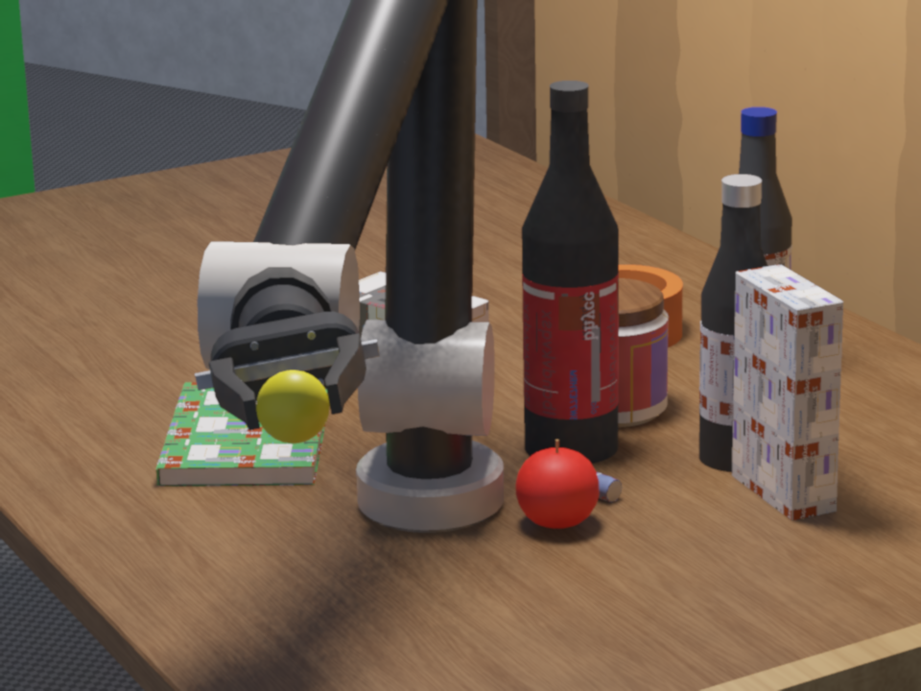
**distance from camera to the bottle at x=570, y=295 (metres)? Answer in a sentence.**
The distance from the camera to the bottle at x=570, y=295 comes out to 1.99 m.

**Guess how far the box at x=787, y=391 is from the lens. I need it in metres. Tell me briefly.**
The depth of the box at x=787, y=391 is 1.91 m.

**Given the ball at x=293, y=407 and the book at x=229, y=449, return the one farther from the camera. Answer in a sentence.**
For the ball at x=293, y=407 versus the book at x=229, y=449, the deeper object is the book.

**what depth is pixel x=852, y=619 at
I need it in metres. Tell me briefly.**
The depth of pixel x=852, y=619 is 1.78 m.

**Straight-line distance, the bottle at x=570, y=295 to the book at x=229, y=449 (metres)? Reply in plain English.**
Straight-line distance, the bottle at x=570, y=295 to the book at x=229, y=449: 0.30 m.

